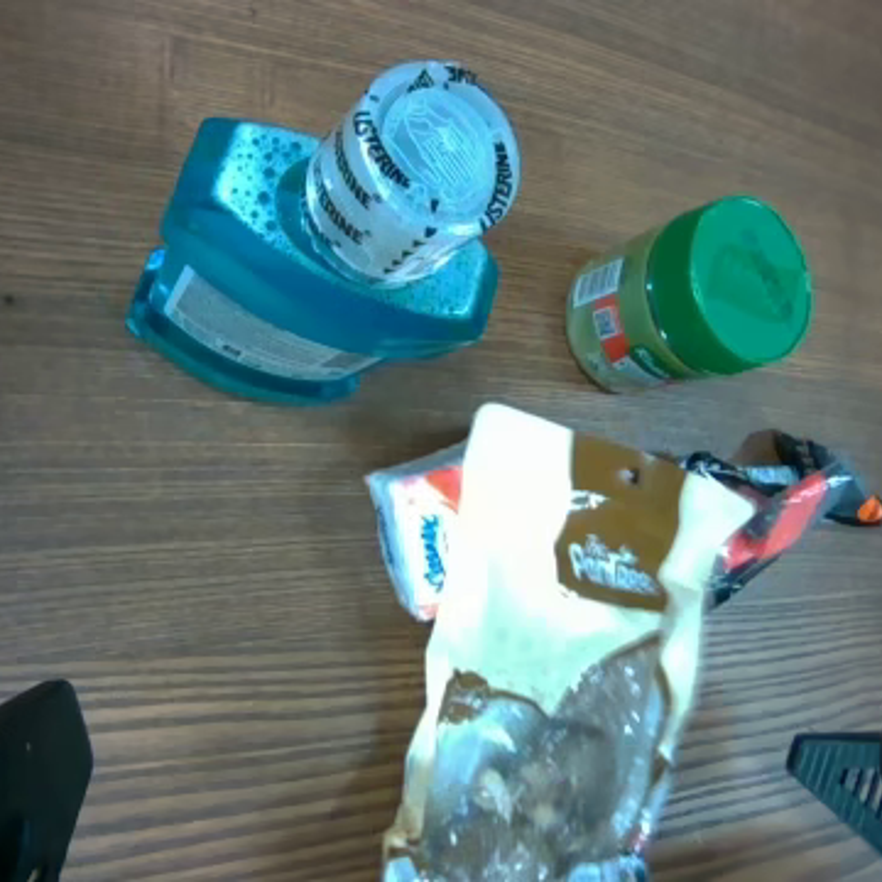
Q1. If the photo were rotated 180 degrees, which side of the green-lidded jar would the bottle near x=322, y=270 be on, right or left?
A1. right

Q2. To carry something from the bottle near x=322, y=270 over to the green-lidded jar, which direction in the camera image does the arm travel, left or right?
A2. right

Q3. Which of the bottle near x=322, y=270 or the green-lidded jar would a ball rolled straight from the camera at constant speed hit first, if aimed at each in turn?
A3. the bottle

